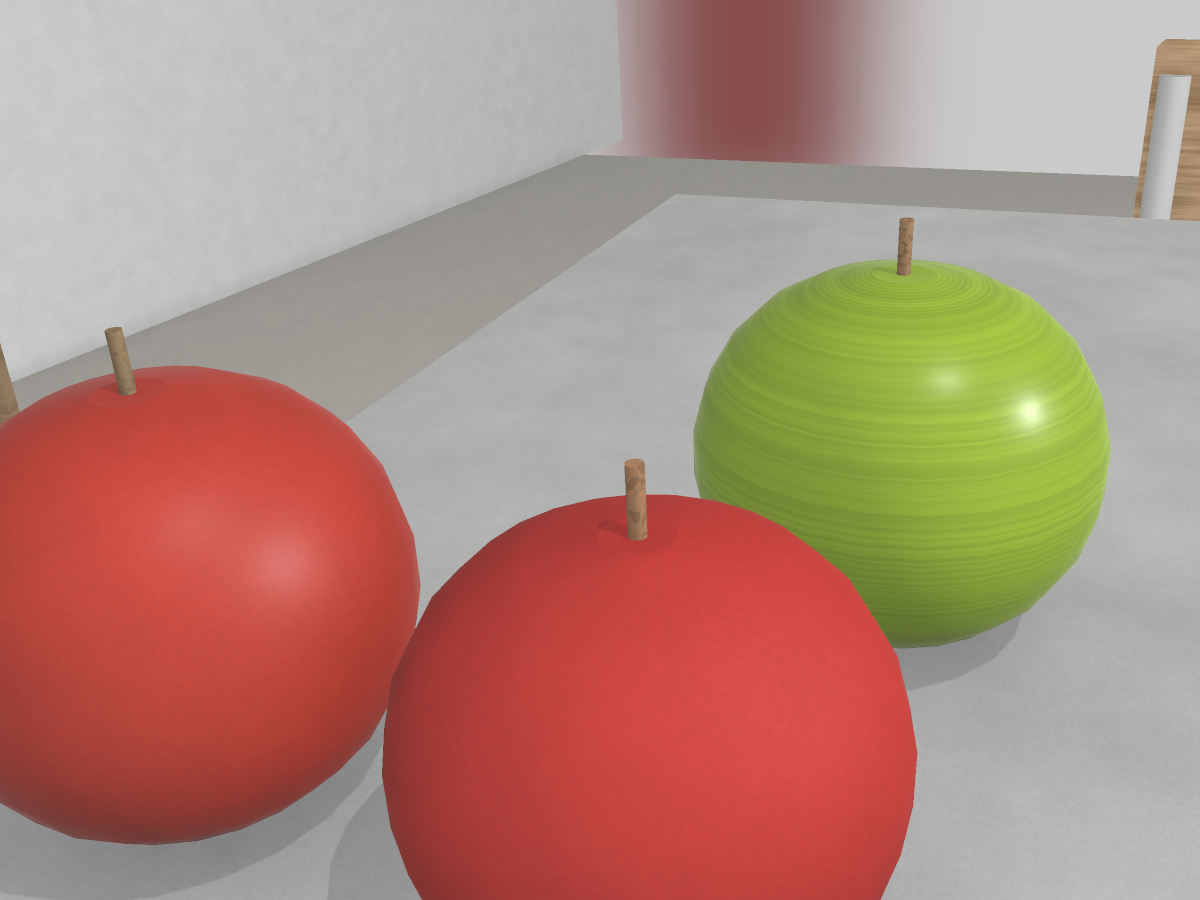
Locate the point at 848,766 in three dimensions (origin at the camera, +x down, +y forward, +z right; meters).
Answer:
(0.036, 0.138, 0.028)

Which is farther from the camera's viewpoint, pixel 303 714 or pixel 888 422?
pixel 888 422

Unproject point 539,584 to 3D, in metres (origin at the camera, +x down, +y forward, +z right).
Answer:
(0.016, 0.146, -0.007)

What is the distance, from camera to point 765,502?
0.212 meters

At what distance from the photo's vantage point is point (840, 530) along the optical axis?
20.5cm

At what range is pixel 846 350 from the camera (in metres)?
0.207

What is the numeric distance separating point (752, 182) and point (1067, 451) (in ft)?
13.848

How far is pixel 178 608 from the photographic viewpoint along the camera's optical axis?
16.4 centimetres

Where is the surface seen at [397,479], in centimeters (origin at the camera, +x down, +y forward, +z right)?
(0.8, 31.9, -5.3)

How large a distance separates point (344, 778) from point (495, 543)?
0.244ft

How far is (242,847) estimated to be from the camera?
199 millimetres

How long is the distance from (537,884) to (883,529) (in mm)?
94

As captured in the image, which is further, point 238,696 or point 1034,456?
point 1034,456

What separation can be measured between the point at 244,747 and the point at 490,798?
0.052m

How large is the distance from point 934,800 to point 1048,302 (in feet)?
0.858

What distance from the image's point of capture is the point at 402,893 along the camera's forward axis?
0.617 feet

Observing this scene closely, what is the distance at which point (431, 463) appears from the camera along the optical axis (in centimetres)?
32.7

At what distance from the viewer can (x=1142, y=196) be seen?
3.931 ft

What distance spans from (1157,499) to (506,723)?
0.209 metres

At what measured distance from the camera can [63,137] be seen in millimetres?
2876
